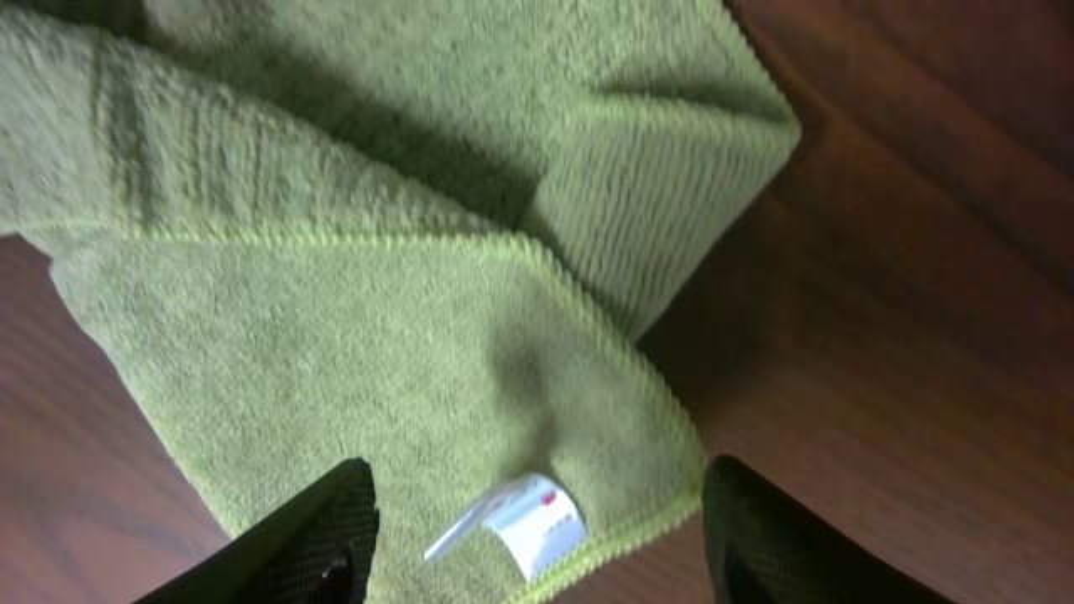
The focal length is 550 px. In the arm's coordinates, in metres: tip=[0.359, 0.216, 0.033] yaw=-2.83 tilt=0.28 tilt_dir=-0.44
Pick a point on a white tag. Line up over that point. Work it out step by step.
White tag: at (524, 510)
Spot straight below the gripper: (560, 420)
Gap right in the image: about -0.009 m
Gap up in the image: about -0.023 m
Image right, in the arm's axes = (cos(yaw), sin(yaw)) = (cos(-2.83), sin(-2.83)) = (-0.952, -0.307)
Image up, in the arm's axes = (-sin(yaw), cos(yaw)) = (0.307, -0.952)
Move = gap right * image right + gap up * image up = -0.009 * (-0.952, -0.307) + (-0.023) * (0.307, -0.952) = (0.002, 0.025) m
Goal = tip + move = (0.359, 0.216) + (0.002, 0.025) = (0.361, 0.241) m
Length of the move = sqrt(0.002^2 + 0.025^2) = 0.025 m
Lined up before moving (within 0.02 m)? 0.025 >= 0.02, so no
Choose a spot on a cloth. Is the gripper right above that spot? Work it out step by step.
Cloth: at (375, 202)
Spot straight below the gripper: (560, 420)
Gap right in the image: about -0.038 m
Gap up in the image: about 0.049 m
Image right, in the arm's axes = (cos(yaw), sin(yaw)) = (cos(-2.83), sin(-2.83)) = (-0.952, -0.307)
Image up, in the arm's axes = (-sin(yaw), cos(yaw)) = (0.307, -0.952)
Move = gap right * image right + gap up * image up = -0.038 * (-0.952, -0.307) + 0.049 * (0.307, -0.952) = (0.051, -0.035) m
Goal = tip + move = (0.359, 0.216) + (0.051, -0.035) = (0.410, 0.181) m
Length of the move = sqrt(0.051^2 + (-0.035)^2) = 0.062 m
Lined up (within 0.02 m)? 0.062 >= 0.02, so no
